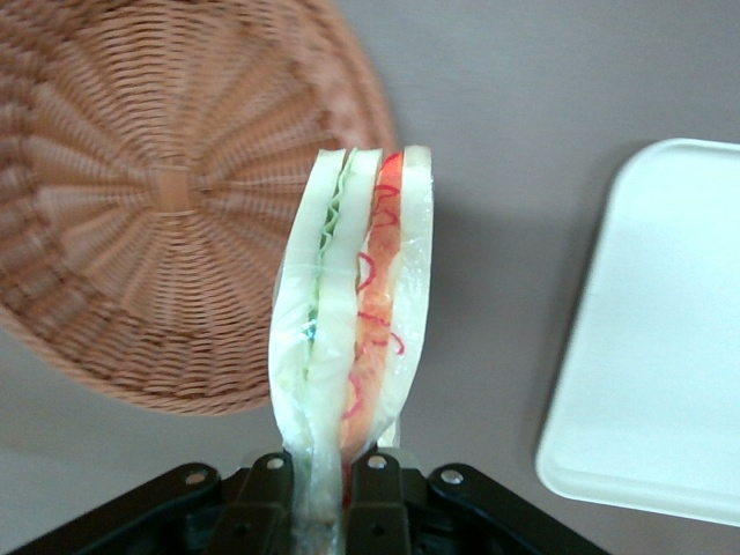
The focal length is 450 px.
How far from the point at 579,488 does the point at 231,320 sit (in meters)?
0.295

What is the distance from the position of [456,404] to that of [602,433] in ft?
0.363

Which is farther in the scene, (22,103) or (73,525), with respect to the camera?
(22,103)

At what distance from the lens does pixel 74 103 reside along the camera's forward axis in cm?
28.5

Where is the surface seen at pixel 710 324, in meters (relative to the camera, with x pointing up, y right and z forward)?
(-0.027, 0.225, 0.297)

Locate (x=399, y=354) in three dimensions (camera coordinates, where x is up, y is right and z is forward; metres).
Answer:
(-0.021, 0.008, 0.132)

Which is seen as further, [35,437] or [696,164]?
[35,437]

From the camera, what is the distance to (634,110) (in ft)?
0.862

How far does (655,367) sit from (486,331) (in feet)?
0.392

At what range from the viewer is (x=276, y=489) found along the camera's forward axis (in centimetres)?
10.5

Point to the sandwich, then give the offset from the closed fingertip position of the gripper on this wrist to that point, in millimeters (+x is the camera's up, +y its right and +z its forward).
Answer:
[353,312], offset (44, 6, -31)

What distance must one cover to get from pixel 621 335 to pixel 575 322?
33 millimetres

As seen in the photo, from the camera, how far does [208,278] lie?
313 millimetres

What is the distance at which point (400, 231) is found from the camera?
145 mm

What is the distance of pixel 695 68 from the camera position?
253 millimetres

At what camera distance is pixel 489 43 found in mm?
260

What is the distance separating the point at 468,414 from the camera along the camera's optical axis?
1.120ft
